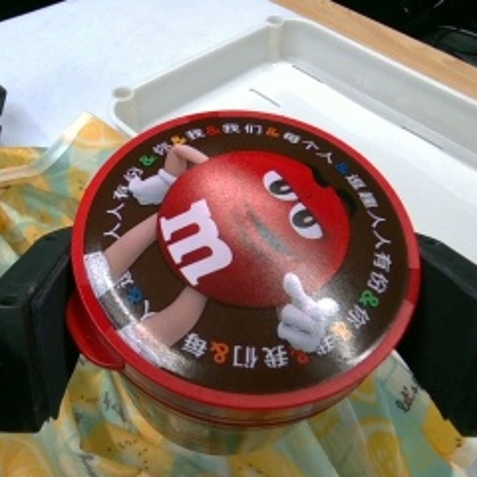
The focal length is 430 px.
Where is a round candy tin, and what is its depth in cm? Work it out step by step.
Location: (245, 253)
Endpoints: (121, 148), (352, 387)
Size in the image = √((352 − 121)² + (387 − 148)²) = 332 px
Physical size ≈ 6.5 cm
Depth = focal length × physical size ÷ size in the image = 430 × 6.5 ÷ 332 = 8.4 cm
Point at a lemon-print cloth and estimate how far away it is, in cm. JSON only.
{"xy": [8, 201], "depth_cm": 25.6}
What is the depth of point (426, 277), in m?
0.083
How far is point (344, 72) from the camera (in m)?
0.364
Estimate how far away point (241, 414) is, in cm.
7.1
